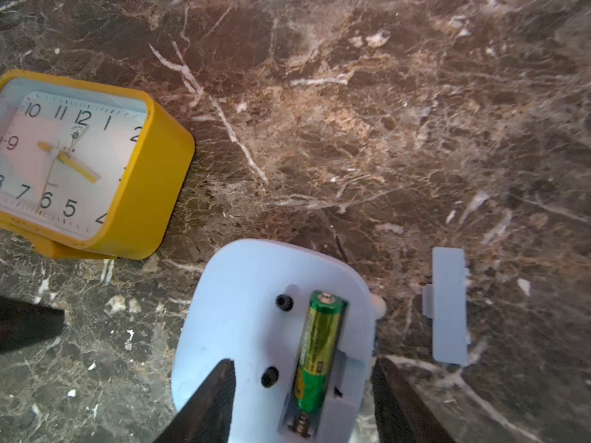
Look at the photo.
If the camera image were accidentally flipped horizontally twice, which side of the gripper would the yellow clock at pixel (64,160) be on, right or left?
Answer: left
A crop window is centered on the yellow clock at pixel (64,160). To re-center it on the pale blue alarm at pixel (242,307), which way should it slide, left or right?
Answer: right
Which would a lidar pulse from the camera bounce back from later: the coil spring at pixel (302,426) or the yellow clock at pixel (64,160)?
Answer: the yellow clock
